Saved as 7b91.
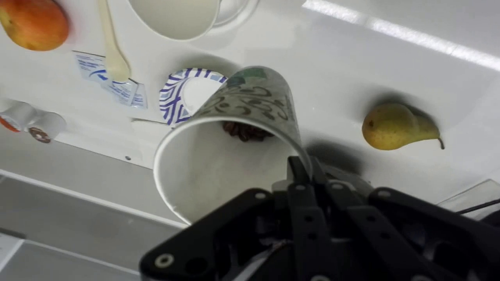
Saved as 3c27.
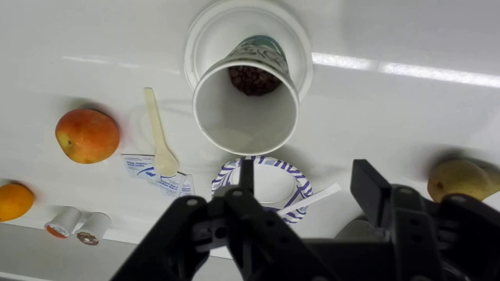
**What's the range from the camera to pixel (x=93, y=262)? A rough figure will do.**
~0.57 meters

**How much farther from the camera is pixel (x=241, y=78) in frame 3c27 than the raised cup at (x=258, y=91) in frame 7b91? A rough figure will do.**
0.15 meters

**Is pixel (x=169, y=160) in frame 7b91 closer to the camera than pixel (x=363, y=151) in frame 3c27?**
yes

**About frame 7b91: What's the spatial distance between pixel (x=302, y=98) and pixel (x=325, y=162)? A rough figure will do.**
~0.14 meters

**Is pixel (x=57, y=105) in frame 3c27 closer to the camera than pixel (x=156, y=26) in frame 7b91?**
no

